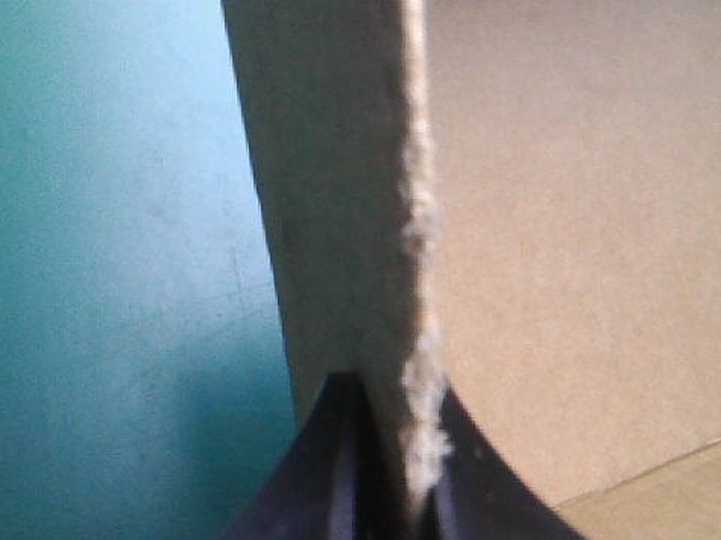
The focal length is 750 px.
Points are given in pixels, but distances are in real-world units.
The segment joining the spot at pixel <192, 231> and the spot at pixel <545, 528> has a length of 312 millimeters.
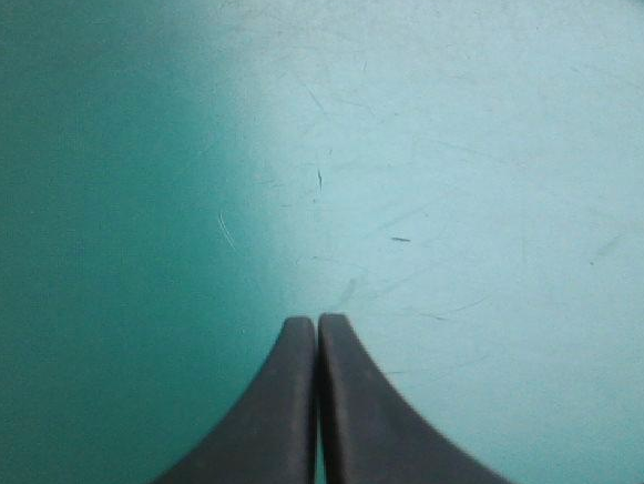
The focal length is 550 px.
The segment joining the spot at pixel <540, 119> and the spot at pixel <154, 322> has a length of 219 millimeters.
